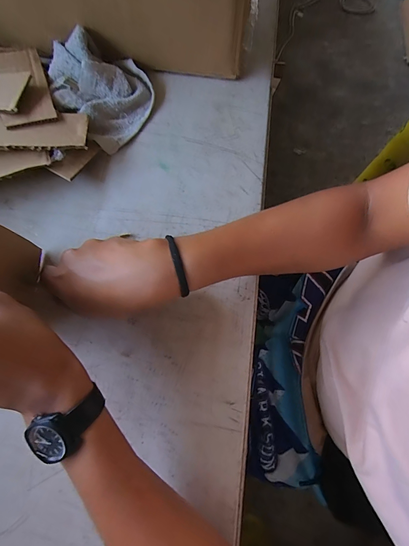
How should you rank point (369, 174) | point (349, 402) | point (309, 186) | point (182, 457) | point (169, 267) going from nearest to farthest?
point (169, 267) → point (182, 457) → point (349, 402) → point (369, 174) → point (309, 186)

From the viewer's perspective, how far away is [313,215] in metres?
0.272

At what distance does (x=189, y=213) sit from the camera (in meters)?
0.352

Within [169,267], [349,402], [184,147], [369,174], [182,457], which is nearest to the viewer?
[169,267]

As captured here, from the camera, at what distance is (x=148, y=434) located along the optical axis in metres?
0.289

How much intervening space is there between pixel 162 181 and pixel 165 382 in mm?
227

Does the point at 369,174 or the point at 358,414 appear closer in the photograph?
the point at 358,414

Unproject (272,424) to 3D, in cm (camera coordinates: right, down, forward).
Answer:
(9.6, 21.4, 42.9)

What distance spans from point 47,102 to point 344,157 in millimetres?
1228

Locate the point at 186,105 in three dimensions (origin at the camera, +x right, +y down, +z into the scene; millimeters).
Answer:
(-23, -217, 395)

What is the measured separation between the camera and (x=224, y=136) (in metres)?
0.381

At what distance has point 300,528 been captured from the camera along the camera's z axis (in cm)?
88.3

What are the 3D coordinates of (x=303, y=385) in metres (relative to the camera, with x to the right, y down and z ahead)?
(0.134, 0.153, 0.412)

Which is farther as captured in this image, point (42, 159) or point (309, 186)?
point (309, 186)

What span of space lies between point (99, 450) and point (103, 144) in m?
0.326

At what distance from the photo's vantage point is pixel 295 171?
1274 millimetres

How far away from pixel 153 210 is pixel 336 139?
1.227 meters

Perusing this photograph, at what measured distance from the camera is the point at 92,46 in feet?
1.244

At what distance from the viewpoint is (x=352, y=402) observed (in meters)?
0.312

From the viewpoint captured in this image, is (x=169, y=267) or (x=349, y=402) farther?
(x=349, y=402)

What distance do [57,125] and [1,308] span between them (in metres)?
0.247

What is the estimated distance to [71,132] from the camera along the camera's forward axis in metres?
0.348

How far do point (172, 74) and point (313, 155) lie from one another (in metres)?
1.026
